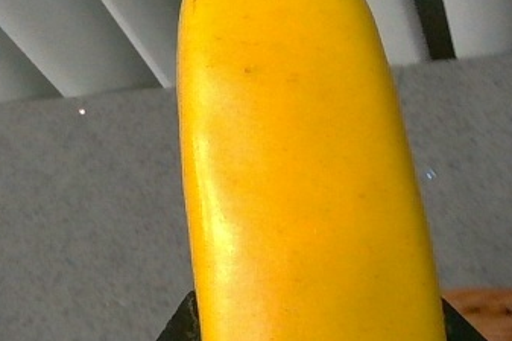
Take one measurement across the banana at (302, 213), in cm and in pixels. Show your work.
Real span ≈ 3.1 cm
Edge pixels: (188, 221), (423, 205)
Apparent span = √((423 - 188)² + (221 - 205)²) = 236 px
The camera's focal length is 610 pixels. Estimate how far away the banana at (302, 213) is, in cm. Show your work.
Distance from the camera = focal length · real span / apparent span = 610 · 3.1 / 236 = 8.0 cm
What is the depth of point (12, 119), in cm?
61.6
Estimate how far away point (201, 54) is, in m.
0.083
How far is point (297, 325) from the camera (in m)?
0.069
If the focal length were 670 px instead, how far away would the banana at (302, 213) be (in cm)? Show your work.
Distance from the camera = focal length · real span / apparent span = 670 · 3.1 / 236 = 8.8 cm
